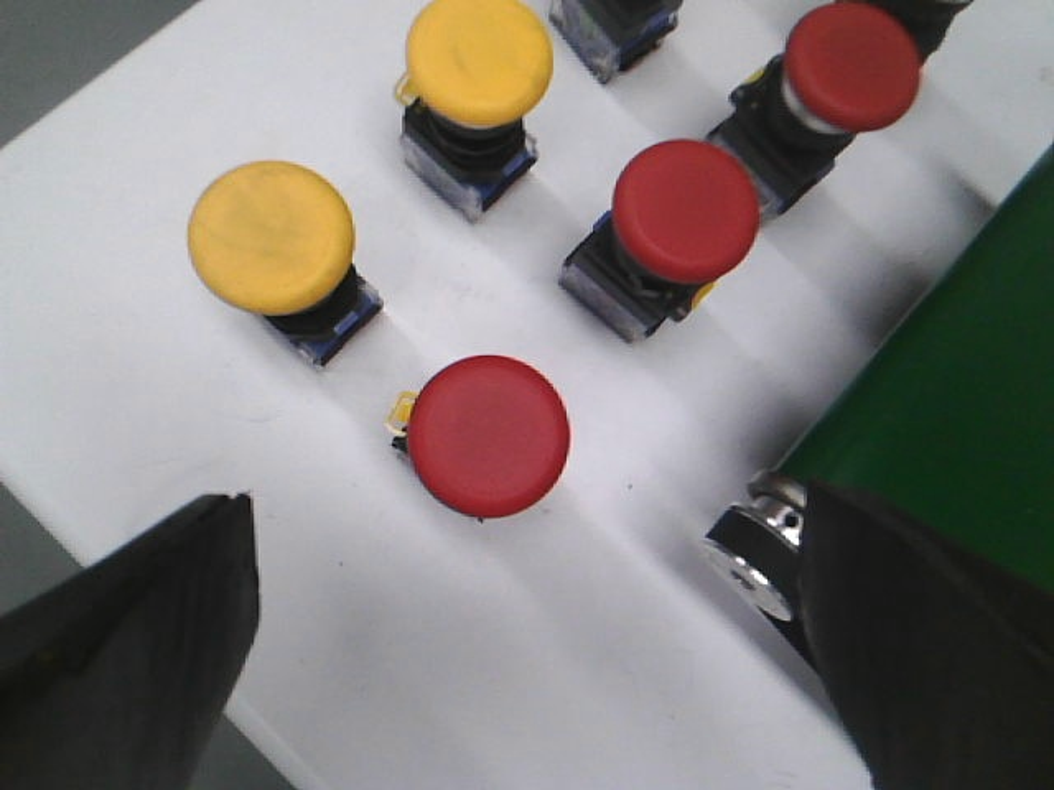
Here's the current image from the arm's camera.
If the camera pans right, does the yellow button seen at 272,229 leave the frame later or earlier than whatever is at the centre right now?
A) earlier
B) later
A
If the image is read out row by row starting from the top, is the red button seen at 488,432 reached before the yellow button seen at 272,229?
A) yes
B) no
B
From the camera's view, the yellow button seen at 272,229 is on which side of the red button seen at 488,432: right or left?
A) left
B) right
A
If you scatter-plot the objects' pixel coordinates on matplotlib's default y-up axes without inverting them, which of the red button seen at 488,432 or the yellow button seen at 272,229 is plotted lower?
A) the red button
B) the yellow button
B
